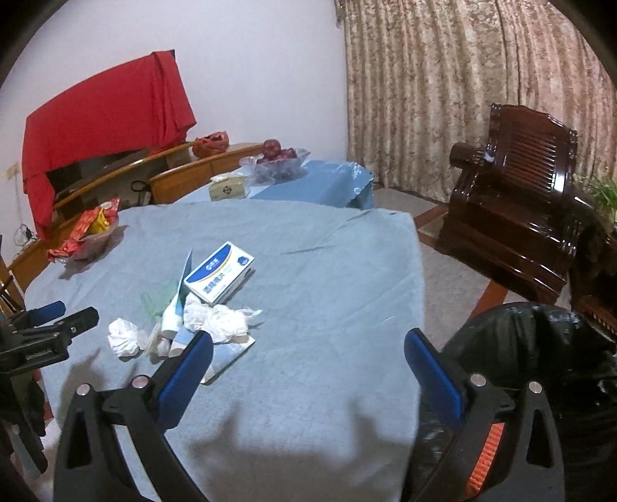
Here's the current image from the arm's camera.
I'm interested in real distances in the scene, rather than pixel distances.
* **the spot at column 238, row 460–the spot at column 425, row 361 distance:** 7.0 in
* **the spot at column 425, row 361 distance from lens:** 3.3 in
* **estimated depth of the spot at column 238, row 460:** 5.7 in
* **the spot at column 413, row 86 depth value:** 59.6 in
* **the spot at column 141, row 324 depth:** 11.2 in
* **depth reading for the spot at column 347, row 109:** 86.5 in
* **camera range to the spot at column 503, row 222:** 33.0 in
